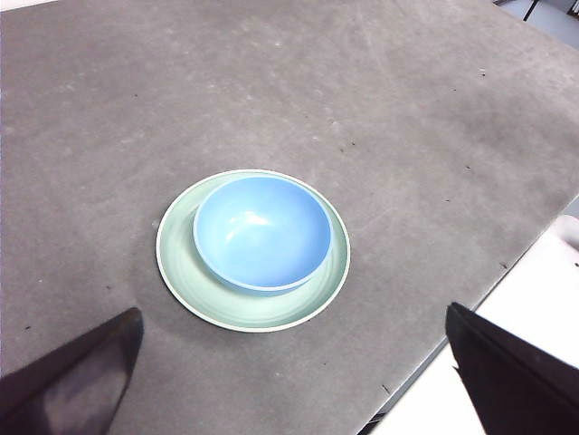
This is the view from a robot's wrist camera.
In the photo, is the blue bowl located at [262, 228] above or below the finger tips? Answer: above
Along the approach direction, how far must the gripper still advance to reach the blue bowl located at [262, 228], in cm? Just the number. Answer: 32.4
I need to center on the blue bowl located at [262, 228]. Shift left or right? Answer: left
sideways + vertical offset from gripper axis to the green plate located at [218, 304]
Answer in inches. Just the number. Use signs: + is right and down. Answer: -3.1, 5.9
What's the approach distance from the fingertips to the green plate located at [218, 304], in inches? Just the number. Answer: 9.6
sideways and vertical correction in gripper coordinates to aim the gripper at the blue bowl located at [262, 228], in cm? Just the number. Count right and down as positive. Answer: -3.9, 10.2
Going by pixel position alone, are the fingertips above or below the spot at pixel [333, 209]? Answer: below
